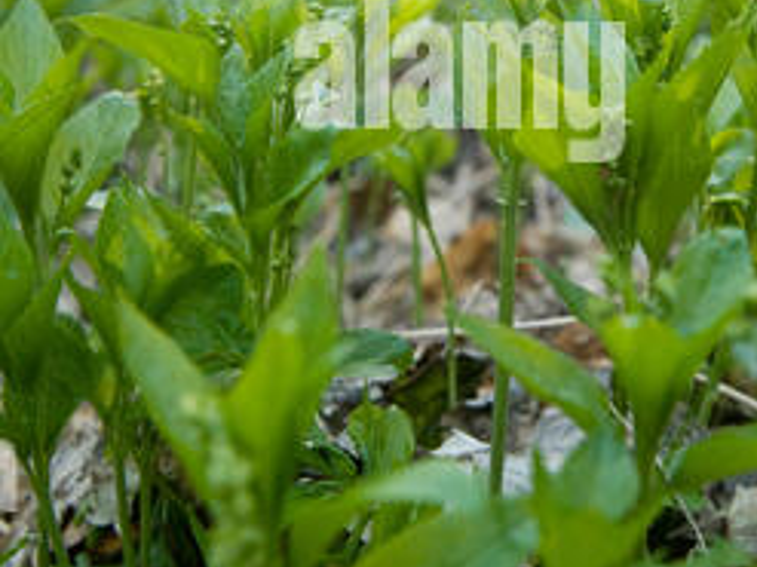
Taking depth into account, the green leaf located at (286,378) and the twig located at (703,378) are 8.1 inches apart.
Of the green leaf located at (286,378) and the twig located at (703,378), the one in front from the camera's view is the green leaf.
